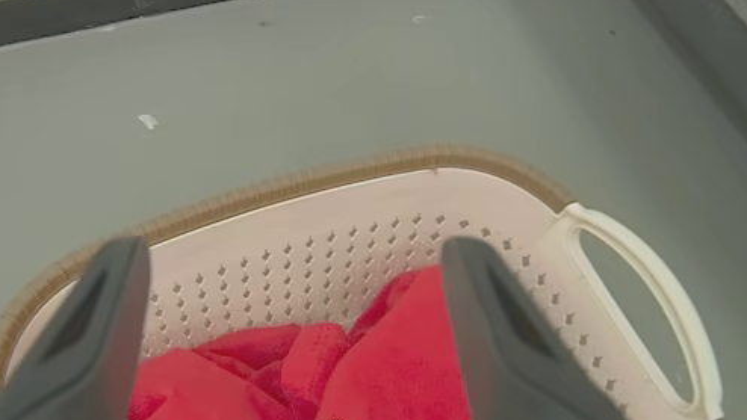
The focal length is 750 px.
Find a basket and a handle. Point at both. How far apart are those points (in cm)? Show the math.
Basket: at (283, 253), depth ≈ 39.2 cm
Handle: at (578, 218), depth ≈ 35.2 cm
Offset across the image ≈ 14.2 cm
Depth offset = 39.2 - 35.2 = 4.0 cm
Distance = √(offset across the image² + depth offset²) = √(14.2² + 4.0²) = 14.8 cm
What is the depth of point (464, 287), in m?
0.097
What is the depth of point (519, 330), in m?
0.088
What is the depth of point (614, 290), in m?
0.512
